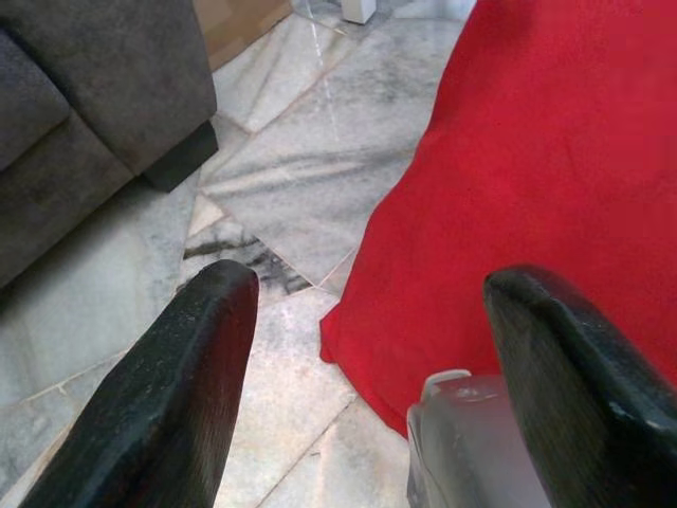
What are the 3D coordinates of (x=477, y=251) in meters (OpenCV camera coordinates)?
(0.100, -0.002, 0.319)

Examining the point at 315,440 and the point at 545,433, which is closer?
the point at 545,433

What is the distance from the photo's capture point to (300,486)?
0.488 m

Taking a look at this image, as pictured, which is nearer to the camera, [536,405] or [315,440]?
[536,405]

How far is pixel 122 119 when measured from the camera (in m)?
0.562

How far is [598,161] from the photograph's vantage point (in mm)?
246

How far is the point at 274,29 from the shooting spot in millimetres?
879

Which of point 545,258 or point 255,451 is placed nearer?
point 545,258

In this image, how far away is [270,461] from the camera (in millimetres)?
506

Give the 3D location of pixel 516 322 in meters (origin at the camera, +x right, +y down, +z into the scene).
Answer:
(0.034, 0.013, 0.084)

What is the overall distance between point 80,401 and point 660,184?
2.221 ft

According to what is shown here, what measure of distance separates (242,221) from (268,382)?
25.6 centimetres

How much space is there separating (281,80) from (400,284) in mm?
566

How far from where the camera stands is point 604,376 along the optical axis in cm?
6.0

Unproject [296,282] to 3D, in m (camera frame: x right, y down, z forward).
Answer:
(-0.066, 0.040, 0.612)

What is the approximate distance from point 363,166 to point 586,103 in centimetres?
45.6

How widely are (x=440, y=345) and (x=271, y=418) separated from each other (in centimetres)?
26.2

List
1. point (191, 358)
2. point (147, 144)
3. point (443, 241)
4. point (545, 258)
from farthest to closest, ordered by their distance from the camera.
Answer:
point (147, 144)
point (443, 241)
point (545, 258)
point (191, 358)

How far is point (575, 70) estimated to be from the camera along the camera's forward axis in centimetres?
24.0

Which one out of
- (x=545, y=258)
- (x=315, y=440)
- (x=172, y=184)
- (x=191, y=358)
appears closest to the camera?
(x=191, y=358)

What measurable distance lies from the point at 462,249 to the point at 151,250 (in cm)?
52.4

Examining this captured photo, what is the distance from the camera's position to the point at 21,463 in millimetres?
554

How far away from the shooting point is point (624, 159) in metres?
0.237
